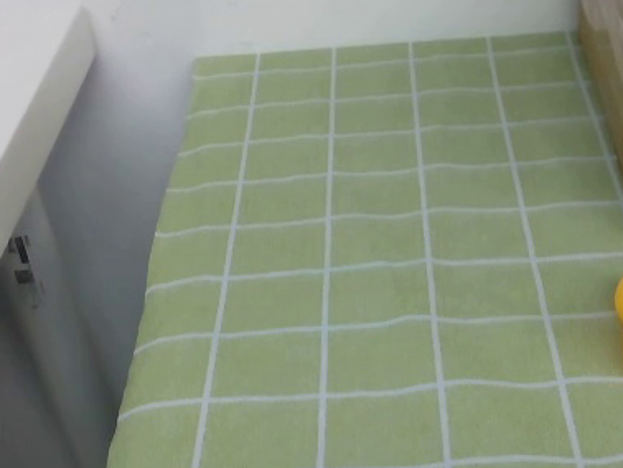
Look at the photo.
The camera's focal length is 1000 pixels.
true distance pixel (78,104) to pixel (221,384) (inches) ... 14.2
lens-to-pixel (78,104) distance (inches) ... 29.3
farther item, pixel (221,384) vs pixel (20,30) ... pixel (20,30)
farther-by pixel (300,22) vs pixel (498,437) (inches) ... 11.7
pixel (472,51) ↔ pixel (20,30) distance (inches) ... 11.7
distance camera to pixel (526,455) (inches) ... 15.5
camera-to-pixel (472,51) distance (inches) ... 27.2
